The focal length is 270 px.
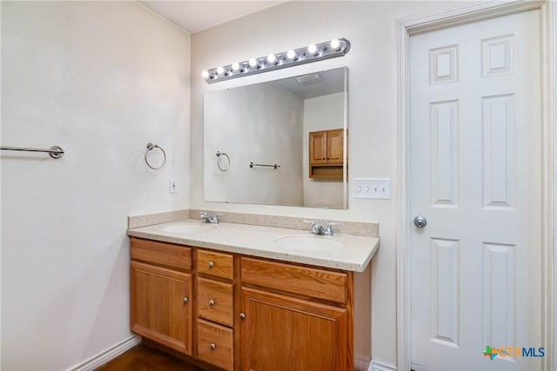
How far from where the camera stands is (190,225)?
1.97m

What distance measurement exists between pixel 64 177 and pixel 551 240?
2.45m

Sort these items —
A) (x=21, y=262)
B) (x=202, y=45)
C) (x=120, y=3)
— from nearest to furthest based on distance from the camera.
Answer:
(x=21, y=262) → (x=120, y=3) → (x=202, y=45)

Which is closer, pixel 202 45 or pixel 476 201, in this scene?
pixel 476 201

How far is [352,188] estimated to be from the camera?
64.2 inches

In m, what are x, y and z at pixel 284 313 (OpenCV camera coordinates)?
(0.03, 0.60, 1.25)

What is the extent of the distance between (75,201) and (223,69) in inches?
52.3

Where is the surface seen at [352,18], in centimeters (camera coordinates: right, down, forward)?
(45, -101, 162)

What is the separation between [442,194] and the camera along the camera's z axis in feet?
4.85

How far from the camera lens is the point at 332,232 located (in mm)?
1644

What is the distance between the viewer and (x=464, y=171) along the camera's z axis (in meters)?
1.43

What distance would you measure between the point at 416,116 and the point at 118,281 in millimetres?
2115

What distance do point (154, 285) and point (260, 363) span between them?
2.69ft

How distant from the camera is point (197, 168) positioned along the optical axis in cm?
224

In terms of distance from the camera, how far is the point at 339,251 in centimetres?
127

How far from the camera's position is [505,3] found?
129cm

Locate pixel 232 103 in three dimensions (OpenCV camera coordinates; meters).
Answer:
(-0.36, -0.64, 2.08)

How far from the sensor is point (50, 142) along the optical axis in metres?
1.41

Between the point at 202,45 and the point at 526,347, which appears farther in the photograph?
the point at 202,45

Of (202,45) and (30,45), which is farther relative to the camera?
(202,45)

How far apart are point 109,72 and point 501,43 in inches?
86.9

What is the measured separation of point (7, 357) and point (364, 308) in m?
1.75

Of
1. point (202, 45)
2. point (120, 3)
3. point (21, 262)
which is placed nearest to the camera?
point (21, 262)
